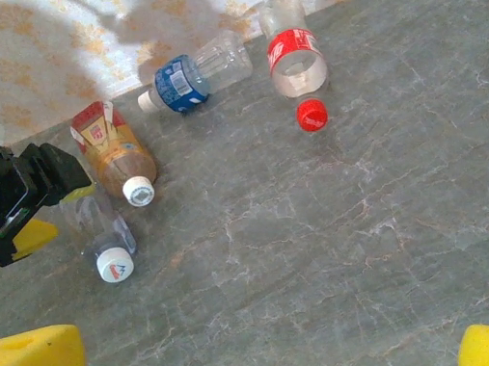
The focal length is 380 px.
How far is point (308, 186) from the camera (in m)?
0.374
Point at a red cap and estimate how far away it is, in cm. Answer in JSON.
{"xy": [312, 115], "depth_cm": 36.8}
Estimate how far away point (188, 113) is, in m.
0.521
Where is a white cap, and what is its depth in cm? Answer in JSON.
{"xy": [115, 264], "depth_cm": 36.4}
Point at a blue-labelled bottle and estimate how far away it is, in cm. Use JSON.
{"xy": [185, 81], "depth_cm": 47.5}
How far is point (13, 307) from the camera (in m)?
0.441
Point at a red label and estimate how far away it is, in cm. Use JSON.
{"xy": [290, 40], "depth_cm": 41.0}
